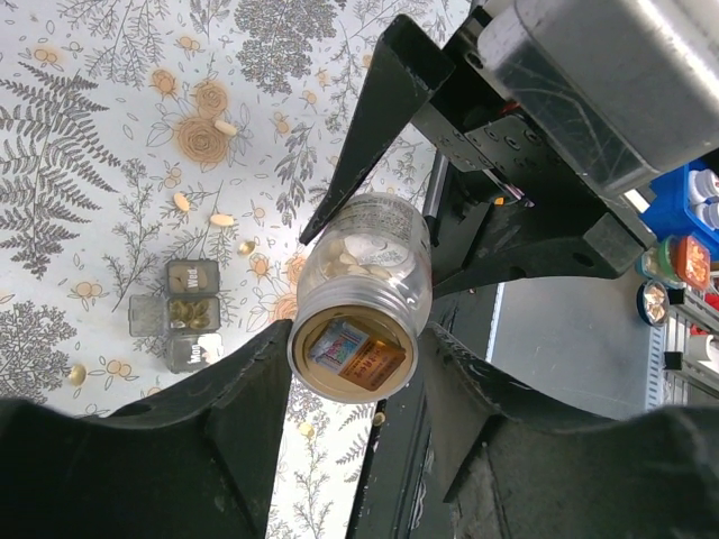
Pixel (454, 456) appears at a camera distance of 0.09 m.
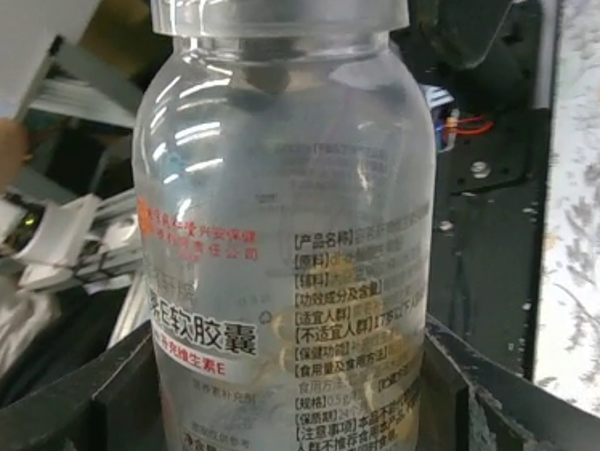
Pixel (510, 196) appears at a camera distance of 0.50 m.
